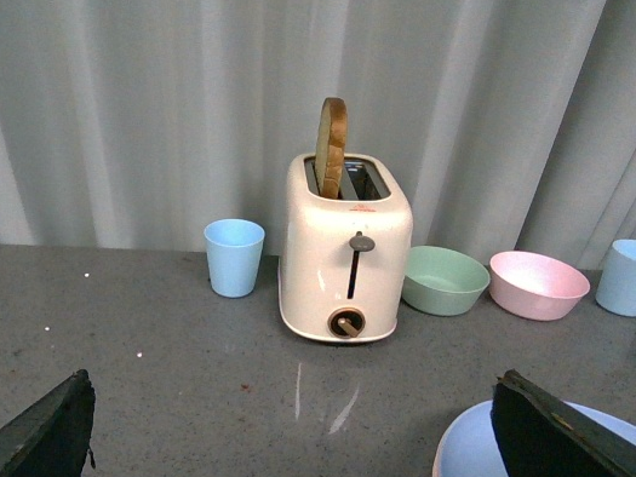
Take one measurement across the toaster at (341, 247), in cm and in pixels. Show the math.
Physical span ≈ 13.2 cm
Opposite edges: (283, 242), (407, 254)
Apparent span = sqrt((407 - 283)^2 + (254 - 242)^2) = 125 px
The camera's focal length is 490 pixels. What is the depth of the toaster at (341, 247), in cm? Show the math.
Distance from the camera = focal length * physical span / apparent span = 490 * 13.2 / 125 = 51.7 cm
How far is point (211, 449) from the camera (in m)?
0.43
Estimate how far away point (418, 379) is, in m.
0.52
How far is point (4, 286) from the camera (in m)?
0.65
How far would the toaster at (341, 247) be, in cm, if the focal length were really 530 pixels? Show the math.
Distance from the camera = focal length * physical span / apparent span = 530 * 13.2 / 125 = 56.0 cm
